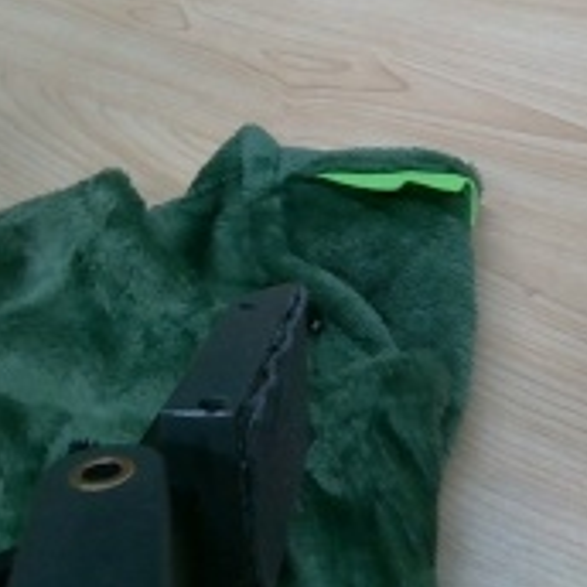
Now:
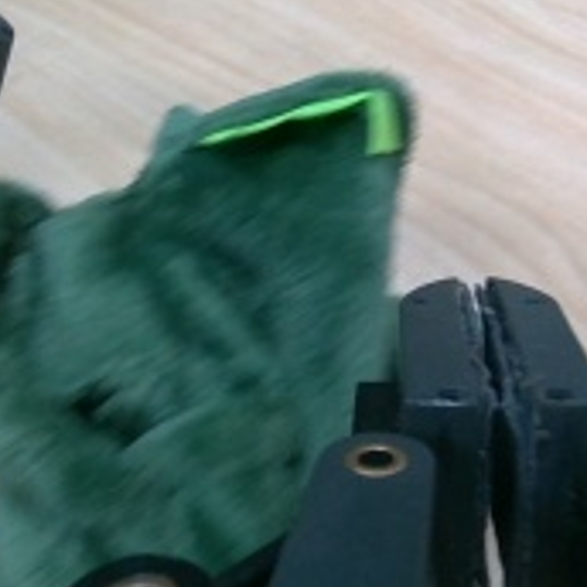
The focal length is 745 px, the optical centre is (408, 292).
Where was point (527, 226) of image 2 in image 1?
hidden
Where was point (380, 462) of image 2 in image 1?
on the gripper
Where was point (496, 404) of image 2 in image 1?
on the gripper
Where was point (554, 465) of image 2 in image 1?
on the gripper
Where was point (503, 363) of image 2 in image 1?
on the gripper
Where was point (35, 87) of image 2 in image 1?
out of view
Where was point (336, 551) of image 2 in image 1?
on the gripper
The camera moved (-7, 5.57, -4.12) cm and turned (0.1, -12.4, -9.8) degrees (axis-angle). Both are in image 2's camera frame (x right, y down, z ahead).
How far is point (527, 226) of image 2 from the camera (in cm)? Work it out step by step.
Same point in image 1: hidden, so can't triangulate
Estimated depth ≈ 23.7 cm
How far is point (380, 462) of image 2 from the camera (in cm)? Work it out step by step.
Same point in image 1: it moves with the camera, so can't triangulate
Estimated depth ≈ 7.2 cm
